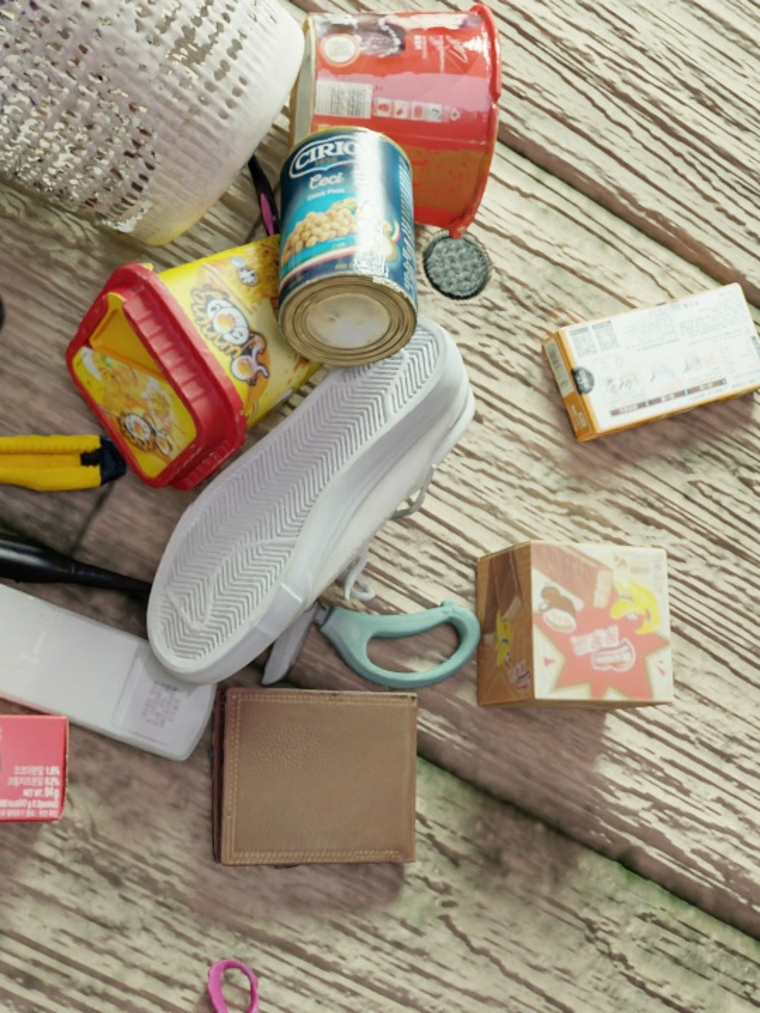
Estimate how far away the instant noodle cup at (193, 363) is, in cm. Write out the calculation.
Opposite edges: (109, 436), (320, 364)
Actual size ~ 12.7 cm
Size in pixels = sqrt((320 - 109)**2 + (436 - 364)**2) = 223 px
Focal length ~ 1290 px
Distance = focal length * actual size / size in pixels = 1290 * 12.7 / 223 = 73.5 cm
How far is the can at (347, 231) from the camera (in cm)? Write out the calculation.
Opposite edges: (347, 126), (347, 366)
Actual size ~ 13.1 cm
Size in pixels = 366 - 126 = 240 px
Distance = focal length * actual size / size in pixels = 1290 * 13.1 / 240 = 70.4 cm
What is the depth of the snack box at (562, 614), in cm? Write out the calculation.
Opposite edges: (475, 611), (670, 611)
Actual size ~ 11.8 cm
Size in pixels = 670 - 475 = 195 px
Distance = focal length * actual size / size in pixels = 1290 * 11.8 / 195 = 78.1 cm
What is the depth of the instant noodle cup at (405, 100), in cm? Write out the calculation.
Opposite edges: (455, 11), (455, 237)
Actual size ~ 13.8 cm
Size in pixels = 237 - 11 = 226 px
Distance = focal length * actual size / size in pixels = 1290 * 13.8 / 226 = 78.8 cm
